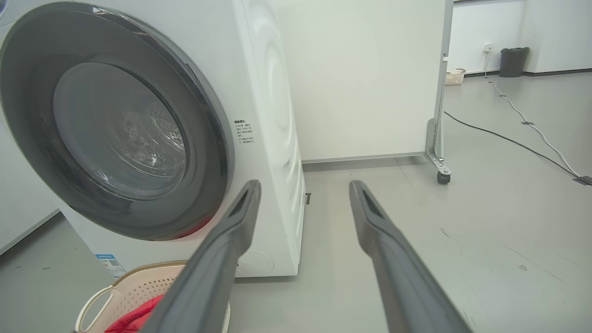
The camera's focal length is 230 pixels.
Let me know the depth of the door at (x=115, y=125). Report lengths in m.

~0.470 m

Let me know the depth of the dark bin at (x=512, y=62). Report lengths in m.

~2.129 m

Let me know the depth of the spot at (x=478, y=126). Report lengths in m.

~1.355 m

Let me know the depth of the spot at (x=275, y=67). Report lengths in m.

~0.544 m

Let me know the depth of the spot at (x=175, y=151). Report lengths in m.

~0.476 m

Let me know the depth of the spot at (x=264, y=40). Report lengths in m.

~0.457 m

The spot at (x=47, y=273) vs the spot at (x=148, y=62), which is nearer the lens?

The spot at (x=148, y=62)

Camera distance of the spot at (x=102, y=102), in m?

~0.444 m

